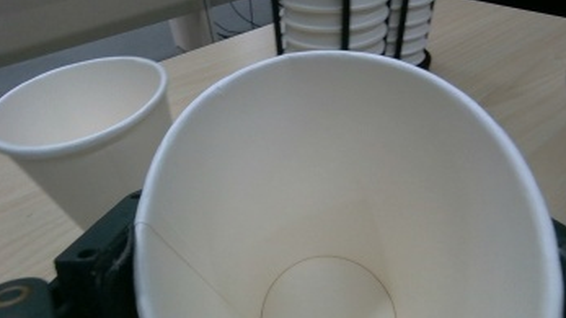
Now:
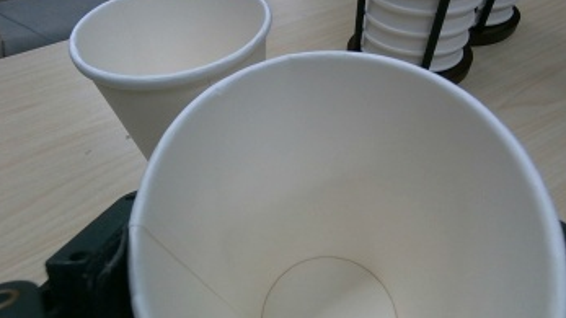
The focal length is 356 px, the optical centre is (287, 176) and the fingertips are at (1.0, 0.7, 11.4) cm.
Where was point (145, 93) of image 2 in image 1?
[64, 159]
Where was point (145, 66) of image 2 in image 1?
[64, 134]
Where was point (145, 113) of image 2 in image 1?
[68, 177]
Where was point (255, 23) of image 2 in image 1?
[152, 86]
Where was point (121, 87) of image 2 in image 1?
[41, 156]
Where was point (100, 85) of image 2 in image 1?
[18, 160]
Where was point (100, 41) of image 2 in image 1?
[19, 118]
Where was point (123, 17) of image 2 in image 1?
[45, 94]
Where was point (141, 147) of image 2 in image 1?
[68, 212]
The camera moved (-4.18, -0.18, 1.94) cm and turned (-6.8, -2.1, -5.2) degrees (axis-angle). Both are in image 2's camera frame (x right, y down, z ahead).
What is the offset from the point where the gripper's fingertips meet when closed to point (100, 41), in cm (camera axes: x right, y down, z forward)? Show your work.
Same point in image 1: (19, 118)
Lens distortion: small
Corrected for the turn = (19, 118) rotated by (6.8, 2.1, 5.2) degrees = (39, 52)
Parallax in x = 39 − 100 = -61 px
Pixels from centre = 39 − 287 = -248 px
Depth = (focal length × move right − pixels from centre × move ahead) ÷ parallax = (356 × (-4.18) − (-248) × 1.94) ÷ (-61) = (-1488.08 − (-481.12)) ÷ (-61) = -1006.96 ÷ (-61) = 16.5 cm
Right of the camera = (x − centre x) × depth ÷ focal length = (100 − 287) × 16.5 ÷ 356 = -8.7 cm
Down from the camera = (y − centre y) × depth ÷ focal length = (41 − 176) × 16.5 ÷ 356 = -6.3 cm
From the fingertips = (right, down, depth) − fingertips = (-8.7, -6.3, 16.5) − (1.0, 0.7, 11.4) = (-9.7, -7.0, 5.1) cm
Between the fingers? no
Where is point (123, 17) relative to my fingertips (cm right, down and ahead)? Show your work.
Same point in image 1: (45, 94)
Lens distortion: small
Corrected for the turn = (45, 94) rotated by (6.8, 2.1, 5.2) degrees = (65, 29)
Parallax in x = 65 − 123 = -58 px
Pixels from centre = 65 − 287 = -222 px
Depth = (focal length × move right − pixels from centre × move ahead) ÷ parallax = (356 × (-4.18) − (-222) × 1.94) ÷ (-58) = (-1488.08 − (-430.68)) ÷ (-58) = -1057.4 ÷ (-58) = 18.2 cm
Right of the camera = (x − centre x) × depth ÷ focal length = (123 − 287) × 18.2 ÷ 356 = -8.4 cm
Down from the camera = (y − centre y) × depth ÷ focal length = (17 − 176) × 18.2 ÷ 356 = -8.1 cm
From the fingertips = (right, down, depth) − fingertips = (-8.4, -8.1, 18.2) − (1.0, 0.7, 11.4) = (-9.4, -8.8, 6.8) cm
Between the fingers? no
